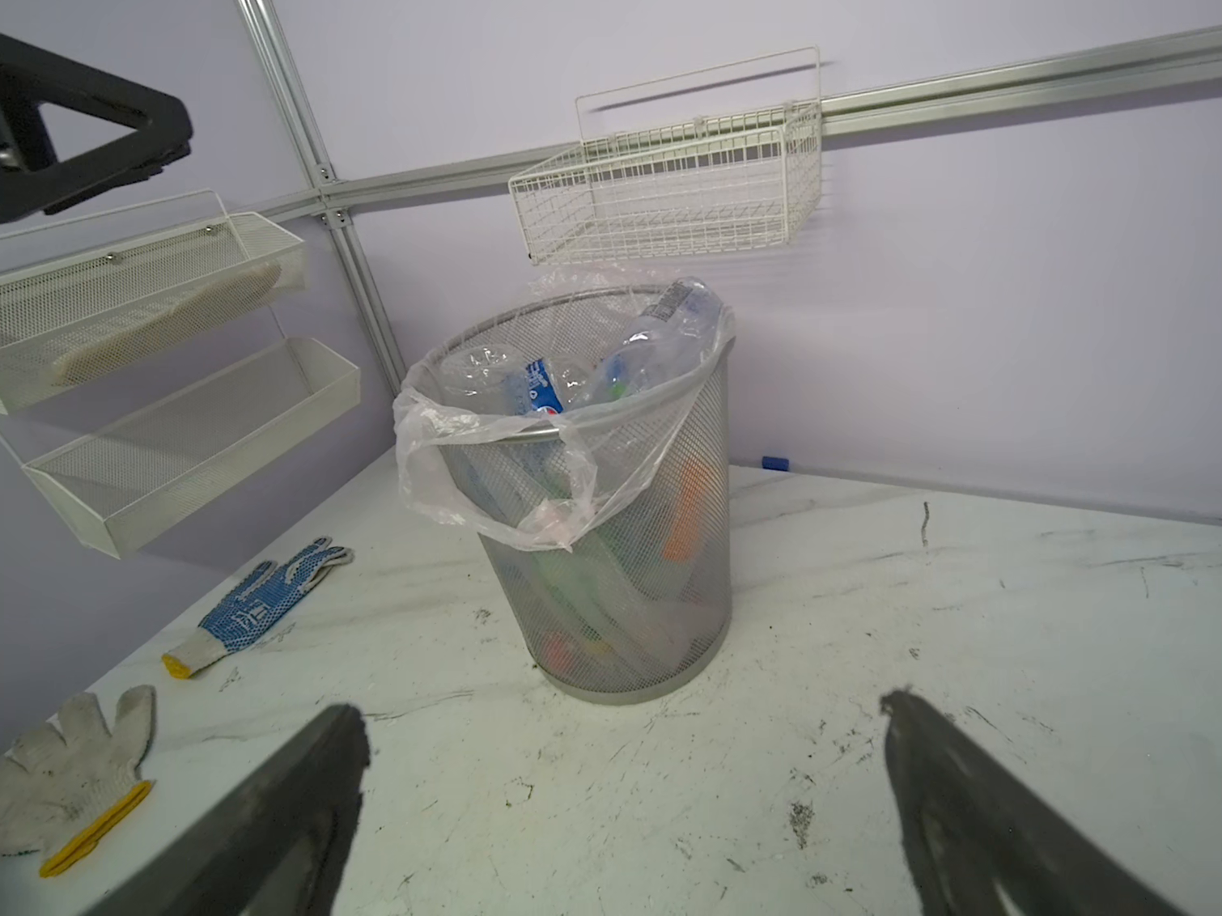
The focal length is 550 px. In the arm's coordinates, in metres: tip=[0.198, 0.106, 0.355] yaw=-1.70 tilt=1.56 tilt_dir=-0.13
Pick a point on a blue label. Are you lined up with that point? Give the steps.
Blue label: pixel (541, 392)
Where the gripper would land if lowered straight down: below the picture
Gap right in the picture ≈ -0.084 m
Gap up in the picture ≈ 0.388 m
Picture right, in the arm's axes = (cos(yaw), sin(yaw)) = (cos(-1.70), sin(-1.70)) = (-0.129, -0.992)
Picture up, in the arm's axes = (-sin(yaw), cos(yaw)) = (0.992, -0.129)
Move = gap right × picture right + gap up × picture up = -0.084 × (-0.129, -0.992) + 0.388 × (0.992, -0.129) = (0.396, 0.033) m
New position = tip + move = (0.198, 0.106) + (0.396, 0.033) = (0.594, 0.139) m
Length of the move = √(0.396² + 0.033²) = 0.397 m
Lined up (within 0.02 m)? 0.397 ≥ 0.02, so no
